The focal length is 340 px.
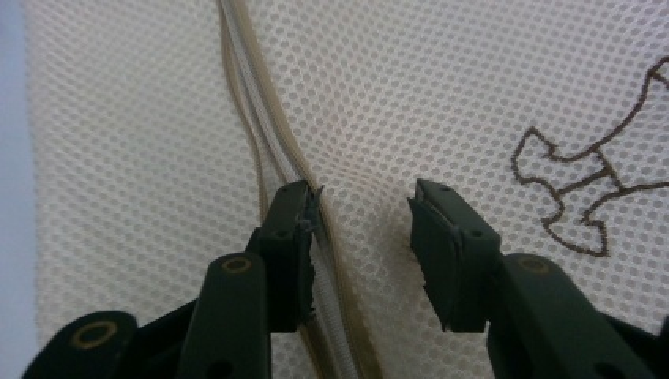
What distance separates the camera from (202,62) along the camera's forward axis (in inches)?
5.15

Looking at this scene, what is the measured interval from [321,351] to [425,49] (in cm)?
11.1

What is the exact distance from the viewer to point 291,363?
0.297 ft

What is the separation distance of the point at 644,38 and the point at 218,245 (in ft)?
0.536

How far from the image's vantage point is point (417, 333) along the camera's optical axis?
0.090 m

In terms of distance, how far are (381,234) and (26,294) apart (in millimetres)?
104

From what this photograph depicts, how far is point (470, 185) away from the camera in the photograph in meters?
0.099

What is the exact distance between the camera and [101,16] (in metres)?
0.134

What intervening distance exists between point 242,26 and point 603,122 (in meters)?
0.128

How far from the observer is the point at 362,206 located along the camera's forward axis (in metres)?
0.096

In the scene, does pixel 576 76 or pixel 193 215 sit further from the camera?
pixel 576 76

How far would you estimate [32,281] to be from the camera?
0.099 meters

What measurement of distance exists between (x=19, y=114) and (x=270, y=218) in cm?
11.6

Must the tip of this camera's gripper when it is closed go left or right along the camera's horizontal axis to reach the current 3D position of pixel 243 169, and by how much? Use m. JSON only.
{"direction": "left", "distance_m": 0.036}

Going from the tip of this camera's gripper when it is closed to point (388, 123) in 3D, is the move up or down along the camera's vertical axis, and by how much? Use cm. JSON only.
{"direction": "up", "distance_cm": 2.7}

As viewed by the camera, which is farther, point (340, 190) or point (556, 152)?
point (556, 152)

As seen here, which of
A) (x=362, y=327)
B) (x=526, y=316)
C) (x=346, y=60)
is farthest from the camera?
(x=346, y=60)

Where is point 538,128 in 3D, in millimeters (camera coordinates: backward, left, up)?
(-121, -73, 21)

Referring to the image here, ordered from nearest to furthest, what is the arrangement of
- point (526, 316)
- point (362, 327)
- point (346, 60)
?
point (526, 316), point (362, 327), point (346, 60)

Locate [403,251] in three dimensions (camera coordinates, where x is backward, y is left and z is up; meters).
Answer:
(-0.095, -0.019, -0.017)

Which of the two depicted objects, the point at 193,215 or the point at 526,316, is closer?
the point at 526,316

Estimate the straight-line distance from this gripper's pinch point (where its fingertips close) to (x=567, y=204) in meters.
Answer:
0.071

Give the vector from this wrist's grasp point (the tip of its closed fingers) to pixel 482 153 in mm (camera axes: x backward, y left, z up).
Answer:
(-8, -43, 19)

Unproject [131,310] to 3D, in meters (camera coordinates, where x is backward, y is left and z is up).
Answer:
(-0.094, 0.056, -0.033)

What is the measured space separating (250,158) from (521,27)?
0.370 feet

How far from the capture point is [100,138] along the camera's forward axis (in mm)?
106

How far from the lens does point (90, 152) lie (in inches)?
4.11
